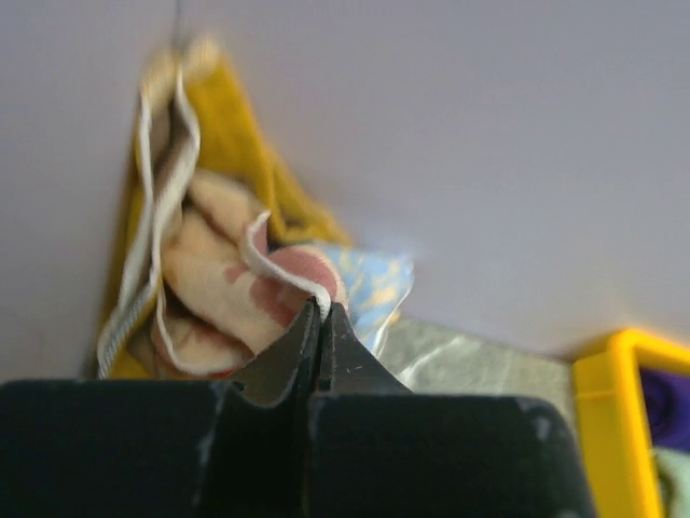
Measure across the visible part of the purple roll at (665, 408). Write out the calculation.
True size ~ 6.0 cm
Opposite edges: (665, 372), (665, 446)
Apparent size = 446 - 372 = 74 px
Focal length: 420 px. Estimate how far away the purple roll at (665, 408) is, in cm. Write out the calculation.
Depth = focal length * true size / apparent size = 420 * 6.0 / 74 = 34.1 cm
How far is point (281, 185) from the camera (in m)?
0.226
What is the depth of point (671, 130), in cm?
18.6
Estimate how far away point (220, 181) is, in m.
0.215
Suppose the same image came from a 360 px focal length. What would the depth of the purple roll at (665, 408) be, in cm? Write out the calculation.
Depth = focal length * true size / apparent size = 360 * 6.0 / 74 = 29.2 cm
